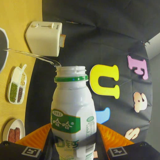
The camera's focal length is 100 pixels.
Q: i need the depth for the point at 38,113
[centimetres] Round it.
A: It's about 72 centimeters away.
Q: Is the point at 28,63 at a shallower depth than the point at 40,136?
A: No.
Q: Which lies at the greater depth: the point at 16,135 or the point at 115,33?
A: The point at 115,33 is deeper.
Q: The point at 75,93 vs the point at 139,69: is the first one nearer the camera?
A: Yes.
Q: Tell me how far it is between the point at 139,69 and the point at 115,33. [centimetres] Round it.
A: roughly 71 centimeters
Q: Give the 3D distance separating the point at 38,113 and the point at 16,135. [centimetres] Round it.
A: They're about 37 centimeters apart.
